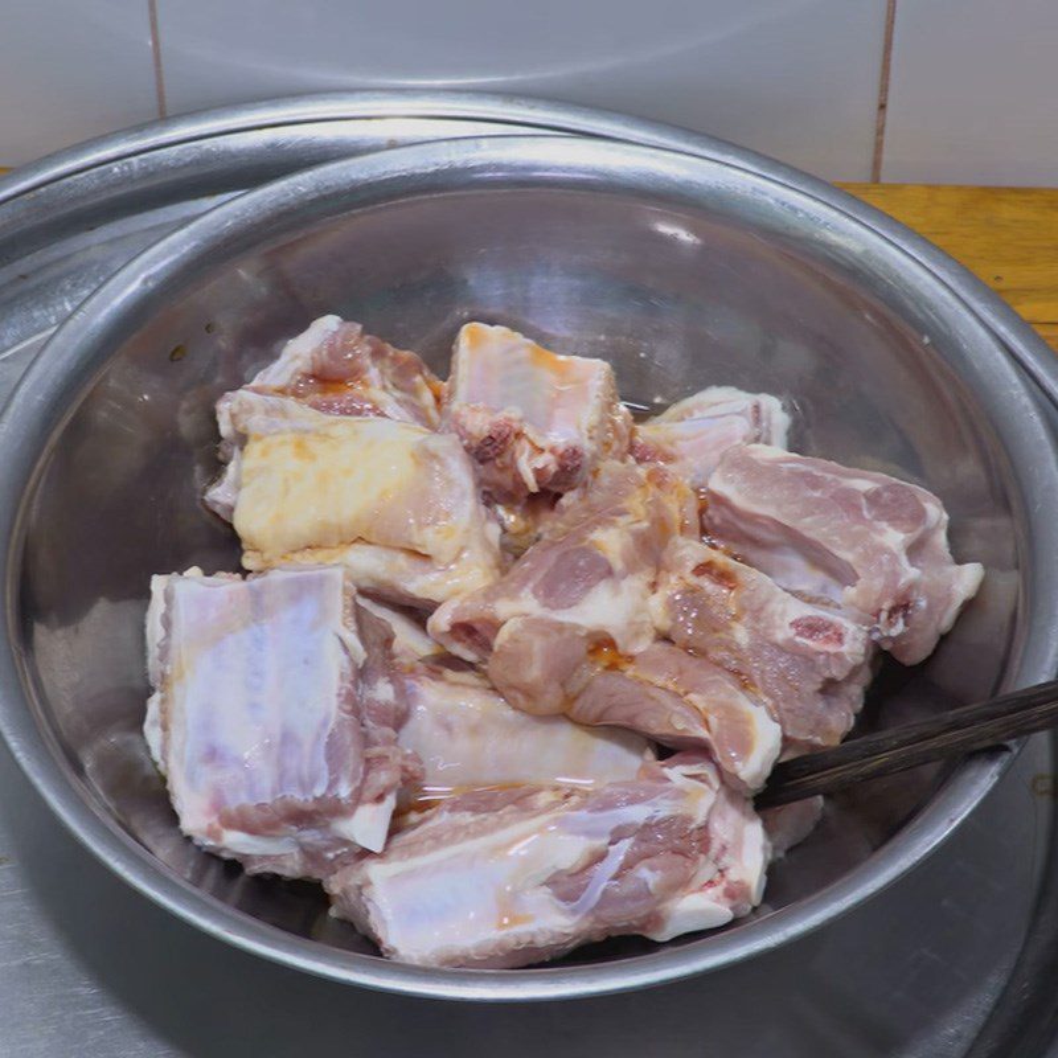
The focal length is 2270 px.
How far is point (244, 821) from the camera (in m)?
0.472
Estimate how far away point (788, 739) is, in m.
0.494
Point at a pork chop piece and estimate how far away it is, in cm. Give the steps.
Location: (558, 869)
Endpoints: (336, 909), (765, 837)
Size in pixels = sqrt((765 - 336)^2 + (909 - 837)^2) = 435 px
True size: about 9.0 cm
Depth = focal length * true size / size in pixels = 2270 * 9.0 / 435 = 47.0 cm
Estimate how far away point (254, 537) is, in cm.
52.2
